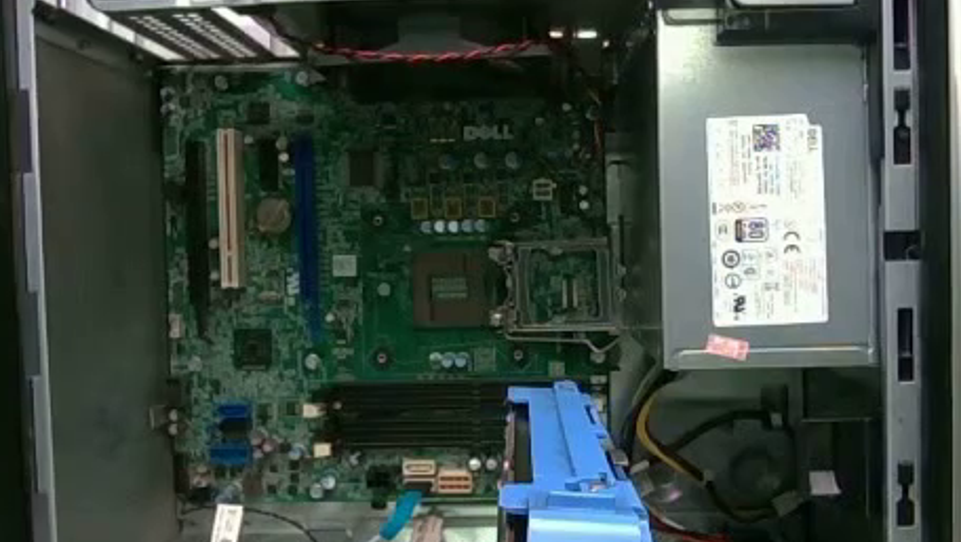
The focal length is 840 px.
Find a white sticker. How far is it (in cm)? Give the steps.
Location: (763, 159)
Endpoints: (763, 118), (771, 324)
Size in the image = sqrt((771 - 763)**2 + (324 - 118)**2) = 206 px
Actual size ~ 7.7 cm
Depth = focal length * actual size / size in the image = 840 * 7.7 / 206 = 31.4 cm
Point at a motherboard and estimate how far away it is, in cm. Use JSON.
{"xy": [390, 254], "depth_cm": 45.7}
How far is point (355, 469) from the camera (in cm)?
46.0
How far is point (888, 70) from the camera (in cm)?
29.7
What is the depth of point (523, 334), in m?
0.45
